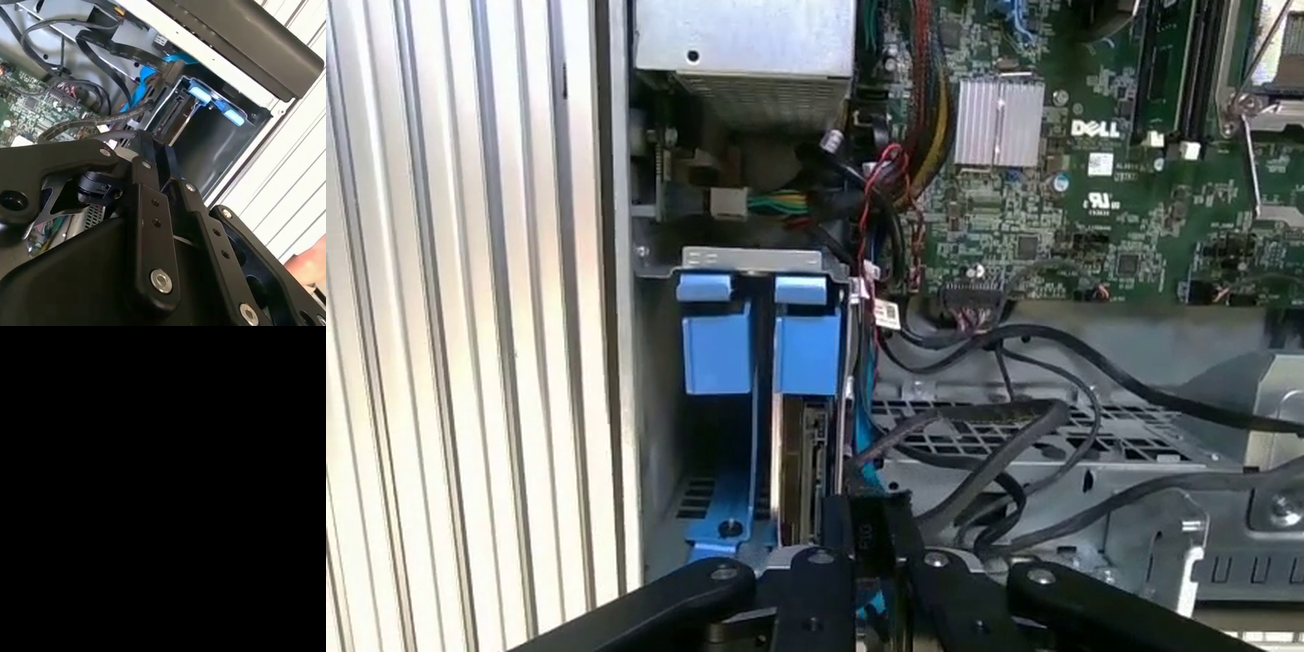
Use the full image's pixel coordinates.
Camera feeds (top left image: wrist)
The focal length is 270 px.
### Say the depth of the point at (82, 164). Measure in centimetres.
10.0 centimetres

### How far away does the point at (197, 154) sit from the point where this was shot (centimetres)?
27.4 centimetres

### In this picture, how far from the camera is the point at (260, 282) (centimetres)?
10.0 centimetres

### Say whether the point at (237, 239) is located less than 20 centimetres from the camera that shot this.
yes

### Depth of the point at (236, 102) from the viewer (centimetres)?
20.0 centimetres

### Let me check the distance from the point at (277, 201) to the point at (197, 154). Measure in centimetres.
20.9 centimetres

